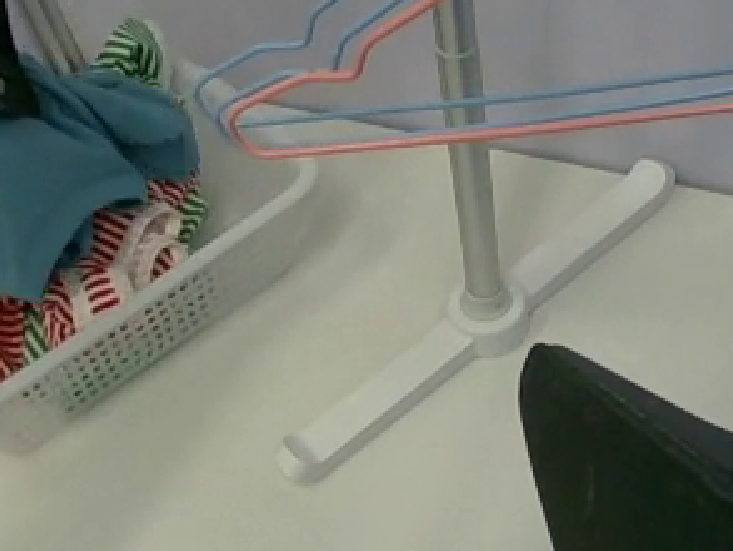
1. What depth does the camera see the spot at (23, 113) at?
~66.1 cm
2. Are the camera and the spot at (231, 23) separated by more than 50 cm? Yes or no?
yes
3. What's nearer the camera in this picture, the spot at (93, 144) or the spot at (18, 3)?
the spot at (93, 144)
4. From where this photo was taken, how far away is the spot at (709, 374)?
~67.7 cm
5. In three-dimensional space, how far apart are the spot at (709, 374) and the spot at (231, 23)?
~51.3 cm
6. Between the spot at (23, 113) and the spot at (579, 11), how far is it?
~40.3 cm
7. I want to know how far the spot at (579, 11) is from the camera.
~71.9 cm
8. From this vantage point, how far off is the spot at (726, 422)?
~65.2 cm
